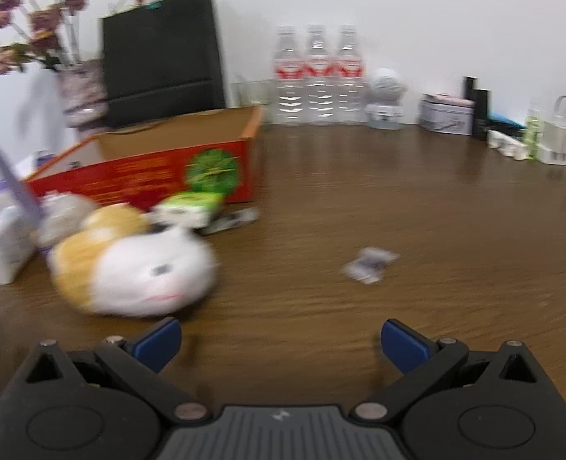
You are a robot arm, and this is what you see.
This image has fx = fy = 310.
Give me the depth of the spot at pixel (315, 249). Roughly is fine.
248 mm

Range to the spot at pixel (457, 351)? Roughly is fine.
75 mm

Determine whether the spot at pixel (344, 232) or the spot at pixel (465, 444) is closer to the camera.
the spot at pixel (465, 444)

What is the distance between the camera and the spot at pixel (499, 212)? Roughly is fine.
285 mm

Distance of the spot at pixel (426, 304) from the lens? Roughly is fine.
186 mm

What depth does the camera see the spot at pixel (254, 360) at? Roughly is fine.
161 mm

